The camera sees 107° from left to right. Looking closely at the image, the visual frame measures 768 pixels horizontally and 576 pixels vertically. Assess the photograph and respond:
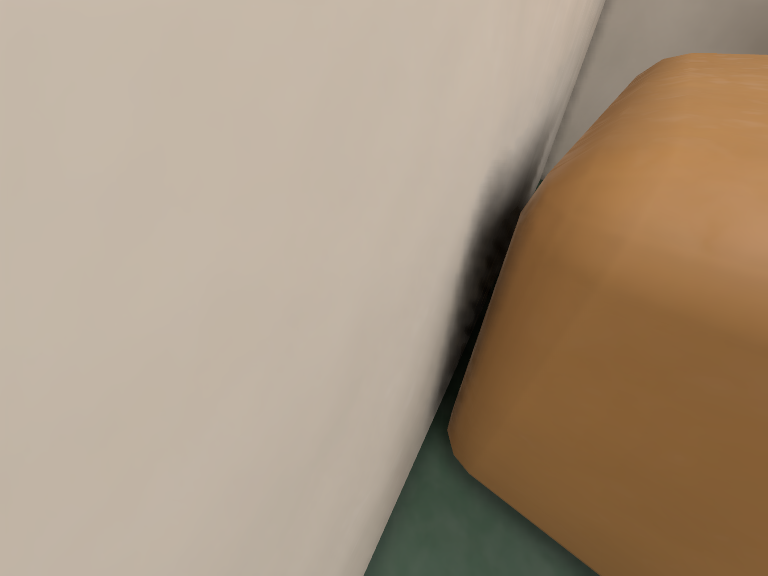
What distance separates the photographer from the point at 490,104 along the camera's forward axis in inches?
6.81

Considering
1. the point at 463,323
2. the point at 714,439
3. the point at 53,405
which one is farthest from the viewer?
the point at 463,323

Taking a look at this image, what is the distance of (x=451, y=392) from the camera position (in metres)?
0.706

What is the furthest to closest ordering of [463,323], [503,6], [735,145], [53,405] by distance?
[463,323], [735,145], [503,6], [53,405]

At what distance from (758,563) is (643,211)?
32.2cm

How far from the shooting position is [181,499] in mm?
63

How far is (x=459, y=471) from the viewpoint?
0.584m

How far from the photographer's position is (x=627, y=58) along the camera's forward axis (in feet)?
3.854

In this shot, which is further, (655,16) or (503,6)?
(655,16)

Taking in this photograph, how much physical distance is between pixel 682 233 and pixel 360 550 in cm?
44.0

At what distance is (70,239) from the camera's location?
0.110 feet

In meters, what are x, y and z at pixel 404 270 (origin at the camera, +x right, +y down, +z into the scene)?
(0.010, -0.009, 0.139)

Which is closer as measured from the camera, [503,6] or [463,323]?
[503,6]

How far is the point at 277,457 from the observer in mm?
93

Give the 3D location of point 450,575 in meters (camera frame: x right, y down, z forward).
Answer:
(0.112, 0.484, 0.475)

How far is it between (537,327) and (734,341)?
0.359ft

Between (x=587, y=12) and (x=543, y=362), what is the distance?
0.738 meters

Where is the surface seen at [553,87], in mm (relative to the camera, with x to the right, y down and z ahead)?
(288, -340, 480)

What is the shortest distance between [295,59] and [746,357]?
0.264 metres

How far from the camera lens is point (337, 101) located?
63mm

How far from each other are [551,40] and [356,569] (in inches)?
26.10

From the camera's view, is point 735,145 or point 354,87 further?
point 735,145

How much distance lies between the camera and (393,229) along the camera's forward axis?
0.366 feet
